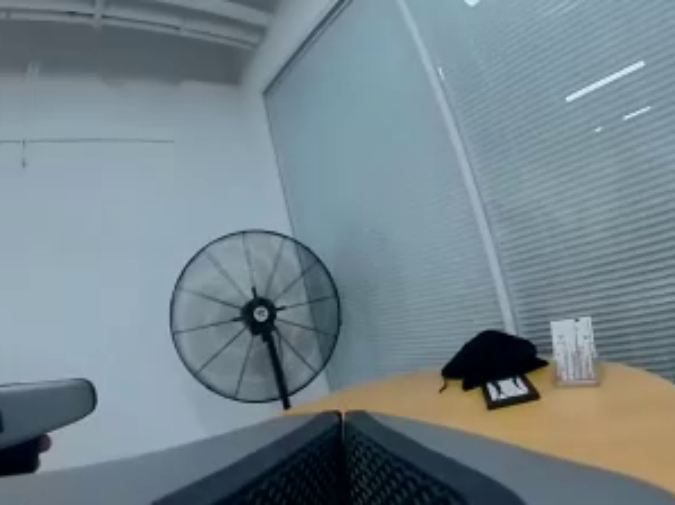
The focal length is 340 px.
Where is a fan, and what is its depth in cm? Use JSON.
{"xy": [252, 306], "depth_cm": 149.8}
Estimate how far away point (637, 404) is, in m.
0.45
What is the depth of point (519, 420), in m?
0.56
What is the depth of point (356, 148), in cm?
149.0
